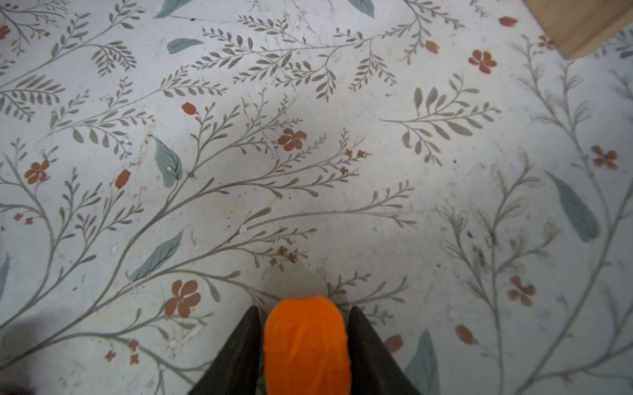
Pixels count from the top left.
What distance separates the floral tabletop at 308,171 from the camera?
[A] 5.9 cm
[B] 11.8 cm
Answer:
[B]
What distance separates the surface at 366,135 from the camera?
[A] 12.4 cm
[B] 1.5 cm
[C] 6.1 cm
[D] 3.0 cm
Answer:
[A]
What distance separates the surface at 437,138 from the camera?
[A] 12.2 cm
[B] 23.8 cm
[C] 6.3 cm
[D] 46.4 cm
Answer:
[A]
What distance separates the surface at 400,186 from the camera?
[A] 22.7 cm
[B] 11.5 cm
[C] 16.1 cm
Answer:
[B]
